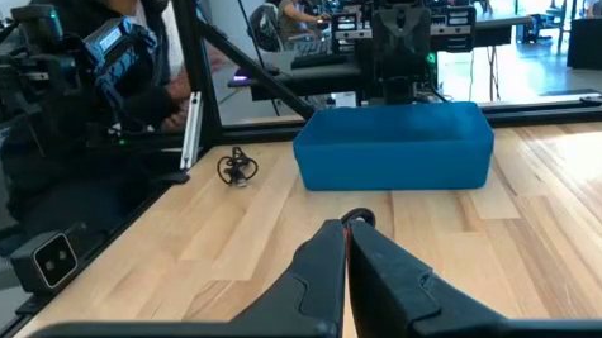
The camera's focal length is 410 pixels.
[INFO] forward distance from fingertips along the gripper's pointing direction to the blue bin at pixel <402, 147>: 370 millimeters.
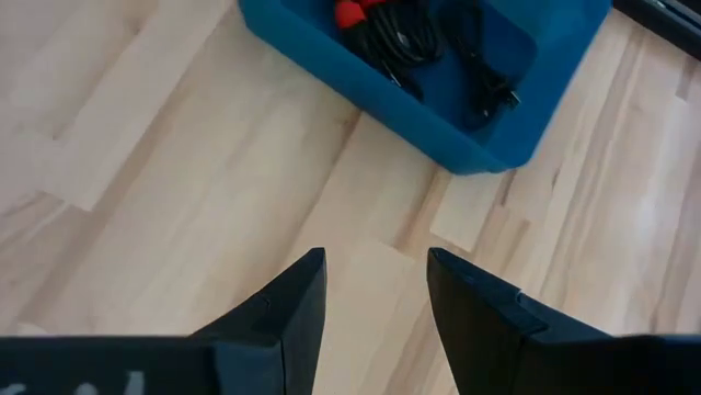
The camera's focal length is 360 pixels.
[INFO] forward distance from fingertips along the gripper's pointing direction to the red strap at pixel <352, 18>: 219 millimeters.
